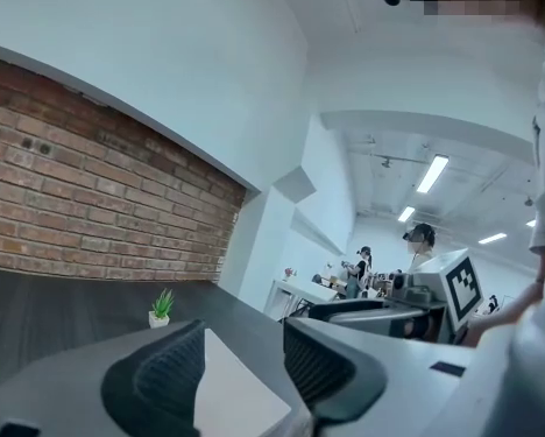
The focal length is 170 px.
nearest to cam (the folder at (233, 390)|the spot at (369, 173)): folder at (233, 390)
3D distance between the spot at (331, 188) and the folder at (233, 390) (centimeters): 258
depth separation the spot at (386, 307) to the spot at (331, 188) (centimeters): 235
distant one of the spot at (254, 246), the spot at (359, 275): spot at (359, 275)
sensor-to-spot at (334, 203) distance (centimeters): 286
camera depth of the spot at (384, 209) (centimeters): 500
